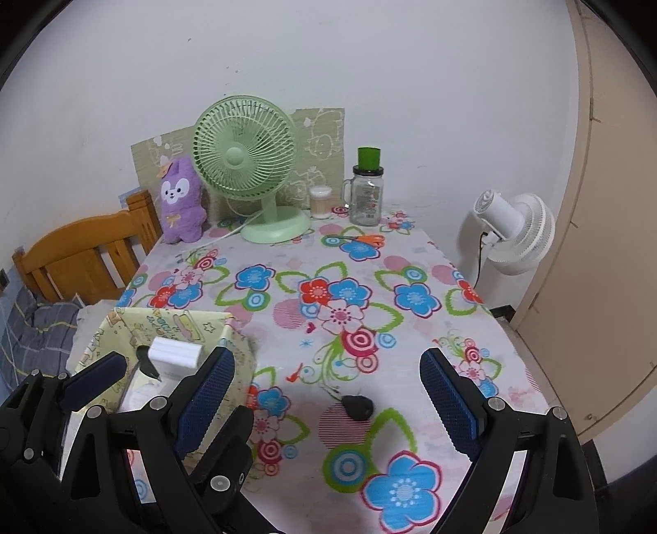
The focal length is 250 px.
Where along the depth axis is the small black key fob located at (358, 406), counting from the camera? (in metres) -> 0.259
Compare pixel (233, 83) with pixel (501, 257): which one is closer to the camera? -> pixel (233, 83)
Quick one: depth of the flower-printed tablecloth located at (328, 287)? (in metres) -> 0.427
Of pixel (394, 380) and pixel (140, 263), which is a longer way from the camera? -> pixel (140, 263)
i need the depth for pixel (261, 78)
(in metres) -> 0.453
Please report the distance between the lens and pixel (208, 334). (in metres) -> 0.261
